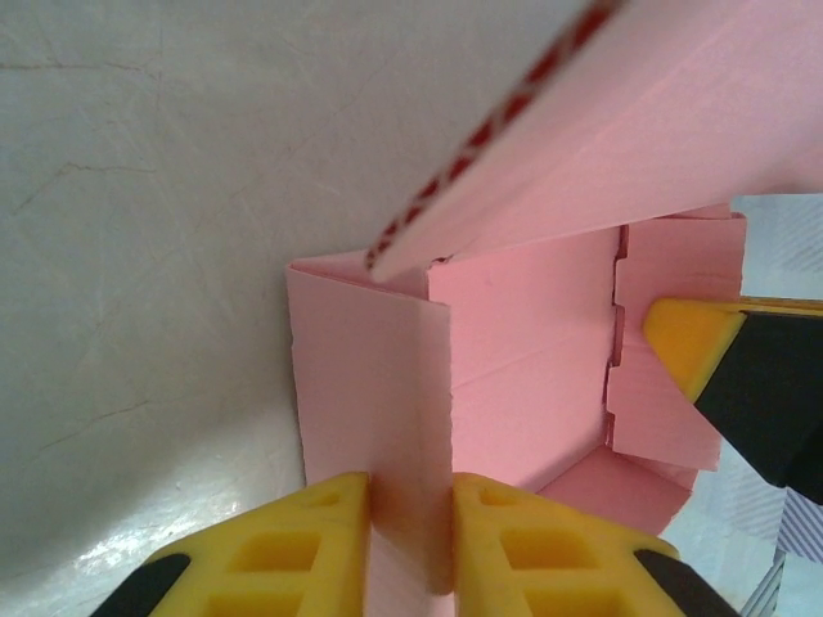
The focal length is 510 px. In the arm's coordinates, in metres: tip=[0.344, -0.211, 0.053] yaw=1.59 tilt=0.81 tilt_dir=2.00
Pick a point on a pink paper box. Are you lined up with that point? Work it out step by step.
Pink paper box: pixel (495, 359)
Where the gripper would land if lowered straight down: (408, 501)
Error right in the image ~ 0.064 m
Error up in the image ~ 0.010 m
Image right, in the arm's axes = (cos(yaw), sin(yaw)) = (cos(1.59), sin(1.59)) = (-0.019, 1.000)
Image up, in the arm's axes = (-sin(yaw), cos(yaw)) = (-1.000, -0.019)
Move = error right * image right + error up * image up = 0.064 * (-0.019, 1.000) + 0.010 * (-1.000, -0.019) = (-0.011, 0.064) m
Target = tip + move = (0.344, -0.211) + (-0.011, 0.064) = (0.333, -0.147) m
Distance to move = sqrt((-0.011)**2 + 0.064**2) = 0.065 m
Lined up (within 0.02 m)? 0.065 >= 0.02, so no
